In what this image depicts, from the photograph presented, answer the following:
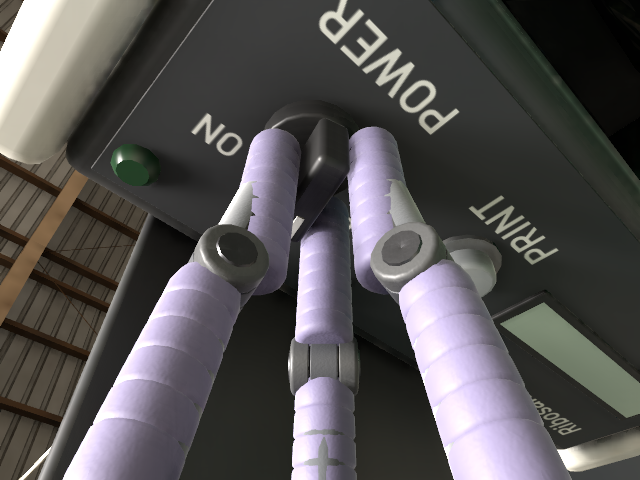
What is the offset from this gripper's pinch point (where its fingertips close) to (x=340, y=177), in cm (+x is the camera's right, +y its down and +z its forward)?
(0.4, -0.3, -1.1)

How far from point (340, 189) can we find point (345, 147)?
25 mm

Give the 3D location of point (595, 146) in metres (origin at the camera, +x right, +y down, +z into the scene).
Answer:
(0.085, -0.029, 0.149)

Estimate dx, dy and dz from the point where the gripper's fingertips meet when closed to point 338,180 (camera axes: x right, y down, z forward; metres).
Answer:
(0.004, -0.003, -0.010)

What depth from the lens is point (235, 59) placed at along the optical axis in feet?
0.420

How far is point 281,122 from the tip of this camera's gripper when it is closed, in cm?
2.3

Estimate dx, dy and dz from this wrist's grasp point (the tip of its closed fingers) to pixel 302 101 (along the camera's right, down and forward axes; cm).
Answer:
(-0.6, -2.7, 0.5)

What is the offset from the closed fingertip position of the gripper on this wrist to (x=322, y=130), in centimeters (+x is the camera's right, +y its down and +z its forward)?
(0.0, -1.6, -0.6)

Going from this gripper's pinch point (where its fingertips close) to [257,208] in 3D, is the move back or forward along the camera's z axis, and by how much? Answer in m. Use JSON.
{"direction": "back", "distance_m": 0.026}

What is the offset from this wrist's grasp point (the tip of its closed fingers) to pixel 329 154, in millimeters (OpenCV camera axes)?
(1, -9, -13)

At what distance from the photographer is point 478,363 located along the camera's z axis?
0.069m

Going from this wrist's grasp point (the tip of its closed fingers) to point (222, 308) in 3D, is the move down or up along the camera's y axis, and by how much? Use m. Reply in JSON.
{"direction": "down", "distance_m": 0.024}

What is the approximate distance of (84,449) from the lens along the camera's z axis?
62mm

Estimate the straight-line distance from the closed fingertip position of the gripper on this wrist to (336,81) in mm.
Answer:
32

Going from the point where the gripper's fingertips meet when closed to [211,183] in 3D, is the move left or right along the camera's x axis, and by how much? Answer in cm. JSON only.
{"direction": "left", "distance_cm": 3.6}

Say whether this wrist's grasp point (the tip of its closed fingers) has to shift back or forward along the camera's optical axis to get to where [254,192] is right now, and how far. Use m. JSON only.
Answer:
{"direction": "back", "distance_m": 0.022}

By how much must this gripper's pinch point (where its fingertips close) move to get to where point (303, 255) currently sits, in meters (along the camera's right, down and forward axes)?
(-0.005, 0.016, 0.000)

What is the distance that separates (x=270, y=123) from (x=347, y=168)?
3.2 cm

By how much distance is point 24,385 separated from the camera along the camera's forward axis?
17.753ft

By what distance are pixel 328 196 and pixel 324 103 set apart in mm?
29
